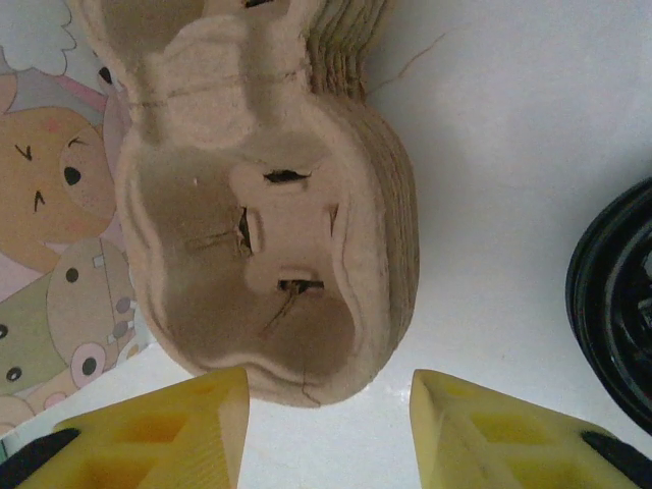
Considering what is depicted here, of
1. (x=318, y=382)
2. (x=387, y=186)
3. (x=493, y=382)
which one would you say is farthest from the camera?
(x=493, y=382)

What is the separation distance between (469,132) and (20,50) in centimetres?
17.4

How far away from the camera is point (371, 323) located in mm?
115

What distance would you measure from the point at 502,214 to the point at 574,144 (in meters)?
0.036

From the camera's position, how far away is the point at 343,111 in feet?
0.366

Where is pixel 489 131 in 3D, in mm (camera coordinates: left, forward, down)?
(-67, 161, -46)

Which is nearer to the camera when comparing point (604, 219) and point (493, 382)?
point (604, 219)

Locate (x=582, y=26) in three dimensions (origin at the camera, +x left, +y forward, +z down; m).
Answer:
(-0.091, 0.140, -0.077)

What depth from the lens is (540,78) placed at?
14.9 centimetres

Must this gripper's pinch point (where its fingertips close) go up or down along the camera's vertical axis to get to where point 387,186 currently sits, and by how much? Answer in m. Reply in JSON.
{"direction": "up", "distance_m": 0.049}

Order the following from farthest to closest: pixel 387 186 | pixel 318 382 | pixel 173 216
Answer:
1. pixel 173 216
2. pixel 318 382
3. pixel 387 186

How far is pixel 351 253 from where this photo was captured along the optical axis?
113mm

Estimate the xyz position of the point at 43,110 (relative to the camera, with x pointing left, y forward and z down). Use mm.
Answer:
(106, 150, -51)

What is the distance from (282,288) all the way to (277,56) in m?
0.098

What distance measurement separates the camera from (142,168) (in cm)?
14.4

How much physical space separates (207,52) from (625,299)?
0.145 m

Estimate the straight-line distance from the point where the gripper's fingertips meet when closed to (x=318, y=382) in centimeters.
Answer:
4.0

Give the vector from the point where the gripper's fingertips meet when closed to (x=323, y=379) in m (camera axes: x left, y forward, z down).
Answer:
(0.002, 0.037, 0.010)

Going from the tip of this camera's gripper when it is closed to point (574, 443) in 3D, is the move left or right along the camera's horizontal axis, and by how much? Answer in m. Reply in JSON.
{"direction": "right", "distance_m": 0.037}

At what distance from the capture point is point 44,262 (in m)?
0.151

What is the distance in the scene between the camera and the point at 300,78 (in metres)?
0.109

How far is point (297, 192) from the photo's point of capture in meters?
0.159

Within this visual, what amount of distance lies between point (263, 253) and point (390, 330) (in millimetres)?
78

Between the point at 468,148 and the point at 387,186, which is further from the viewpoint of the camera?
the point at 468,148

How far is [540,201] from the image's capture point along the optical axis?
15.9cm

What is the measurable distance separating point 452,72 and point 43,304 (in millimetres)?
185

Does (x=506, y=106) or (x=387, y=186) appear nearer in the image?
(x=387, y=186)
